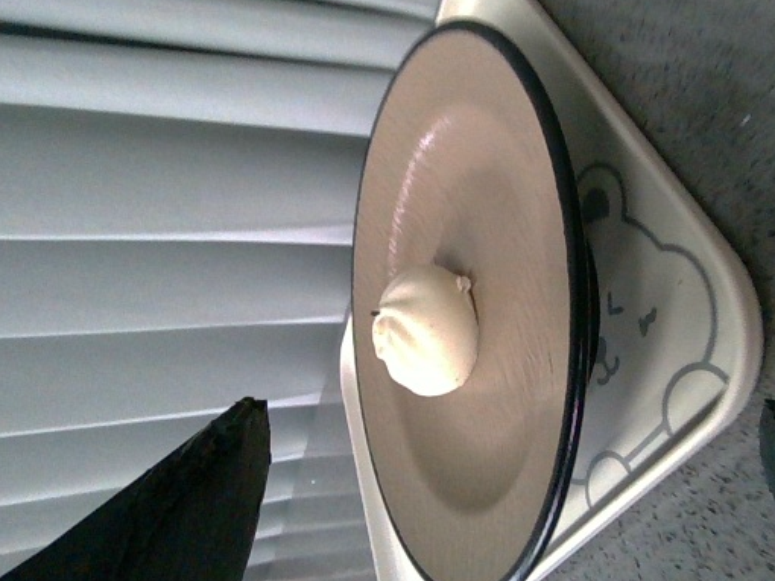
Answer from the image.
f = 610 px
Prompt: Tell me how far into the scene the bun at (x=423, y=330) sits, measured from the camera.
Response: 240 millimetres

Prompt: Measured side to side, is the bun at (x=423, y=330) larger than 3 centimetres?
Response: yep

